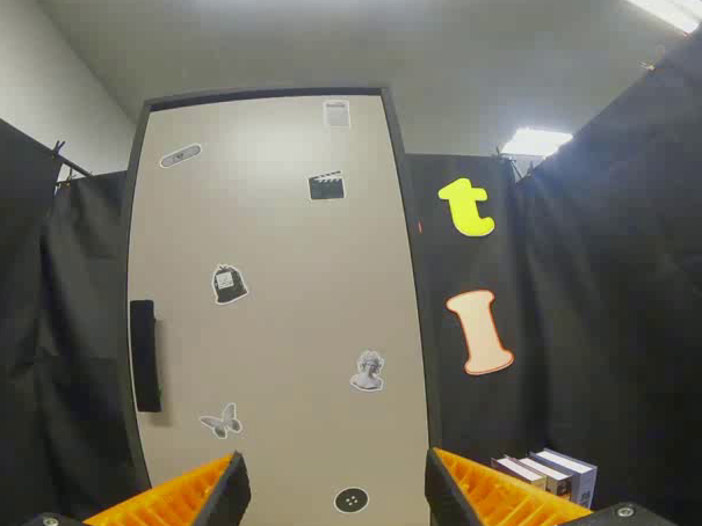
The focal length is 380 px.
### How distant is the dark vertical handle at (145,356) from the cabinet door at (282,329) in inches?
roughly 6.5 inches

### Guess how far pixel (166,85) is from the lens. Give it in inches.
Maybe 99.0 inches.

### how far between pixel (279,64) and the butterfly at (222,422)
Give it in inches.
Approximately 114.0 inches.

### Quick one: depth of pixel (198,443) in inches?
It's 14.4 inches away.

